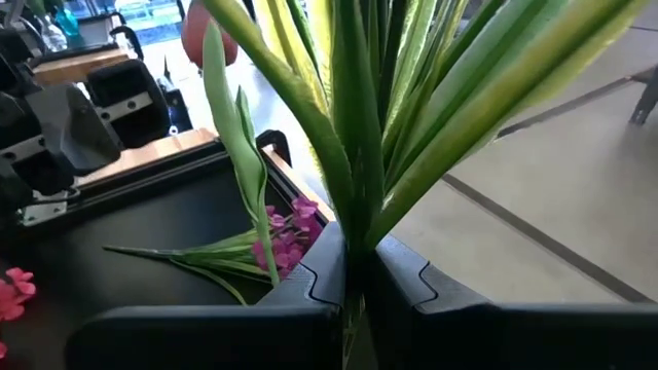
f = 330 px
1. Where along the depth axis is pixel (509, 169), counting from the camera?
Pixel (509, 169) sits about 183.4 cm away.
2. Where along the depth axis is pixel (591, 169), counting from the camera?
Pixel (591, 169) sits about 176.4 cm away.
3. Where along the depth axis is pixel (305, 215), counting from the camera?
Pixel (305, 215) sits about 39.7 cm away.
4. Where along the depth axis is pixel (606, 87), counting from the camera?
Pixel (606, 87) sits about 249.2 cm away.
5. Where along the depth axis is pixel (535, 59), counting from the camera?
Pixel (535, 59) sits about 7.7 cm away.
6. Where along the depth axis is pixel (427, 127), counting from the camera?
Pixel (427, 127) sits about 8.9 cm away.
